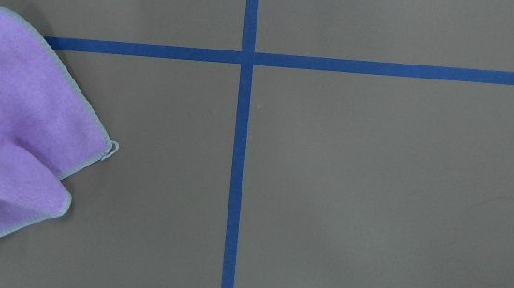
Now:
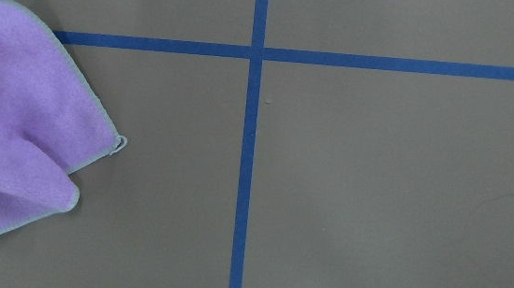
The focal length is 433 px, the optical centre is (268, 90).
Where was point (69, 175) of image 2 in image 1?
[61, 180]
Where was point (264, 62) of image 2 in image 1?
[255, 67]
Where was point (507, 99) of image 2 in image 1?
[496, 103]
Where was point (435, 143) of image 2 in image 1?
[425, 147]
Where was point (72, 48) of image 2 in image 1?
[64, 54]
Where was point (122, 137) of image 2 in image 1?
[113, 143]
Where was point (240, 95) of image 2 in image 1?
[231, 100]
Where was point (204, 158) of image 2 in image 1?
[196, 163]
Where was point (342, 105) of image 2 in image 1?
[332, 109]
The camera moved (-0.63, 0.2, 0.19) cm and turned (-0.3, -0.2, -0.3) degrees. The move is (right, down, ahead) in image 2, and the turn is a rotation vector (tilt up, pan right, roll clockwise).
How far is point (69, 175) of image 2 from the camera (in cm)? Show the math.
Same point in image 1: (61, 180)
Lens distortion: small
Corrected for the turn = (61, 180) rotated by (0.3, 0.2, 0.3) degrees = (63, 176)
Disparity in x = 63 − 69 = -6 px, too small to triangulate
Depth ≈ 34.9 cm
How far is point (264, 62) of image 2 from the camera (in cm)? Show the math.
Same point in image 1: (255, 67)
Lens distortion: small
Corrected for the turn = (255, 67) rotated by (0.3, 0.2, 0.3) degrees = (257, 65)
Disparity in x = 257 − 264 = -7 px, too small to triangulate
Depth ≈ 33.7 cm
